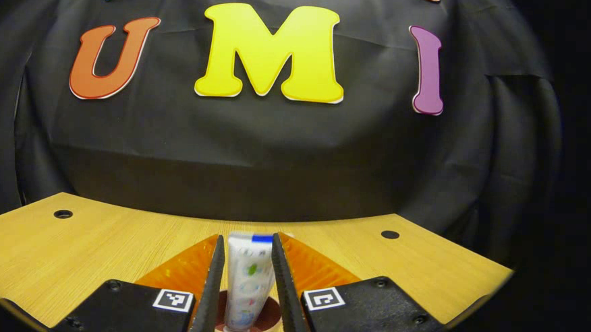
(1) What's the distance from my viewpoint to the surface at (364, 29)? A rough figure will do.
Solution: about 46cm
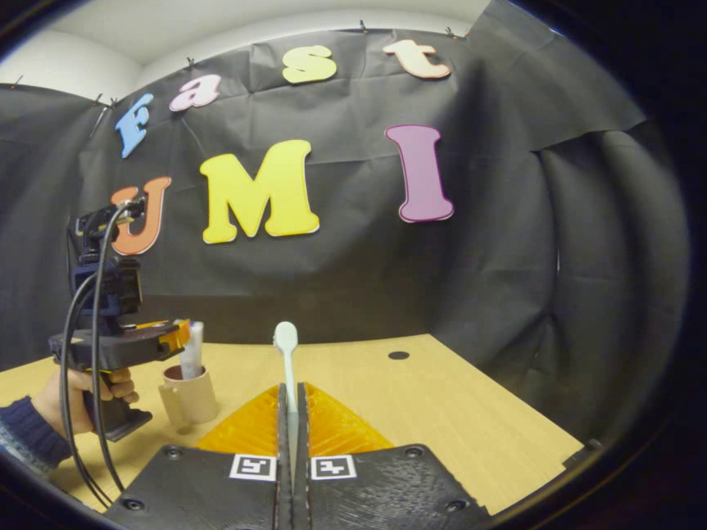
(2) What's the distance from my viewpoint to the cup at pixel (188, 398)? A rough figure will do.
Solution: about 27cm
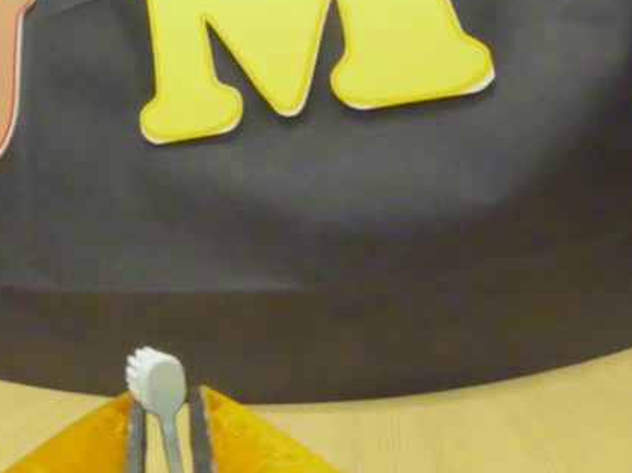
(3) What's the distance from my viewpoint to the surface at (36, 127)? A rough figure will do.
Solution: about 51cm
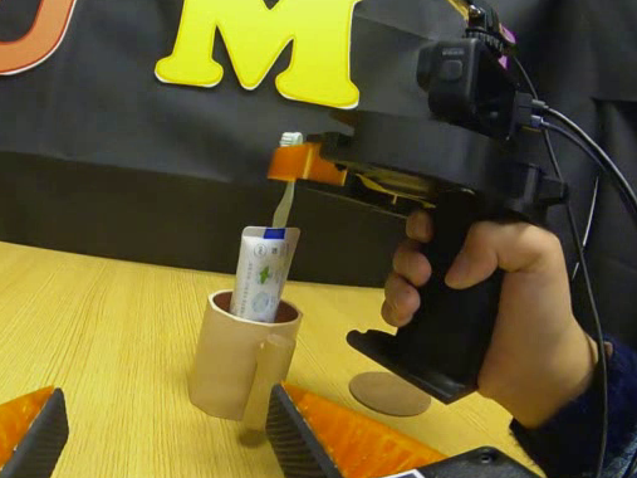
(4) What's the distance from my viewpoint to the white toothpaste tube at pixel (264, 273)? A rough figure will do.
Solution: about 26cm
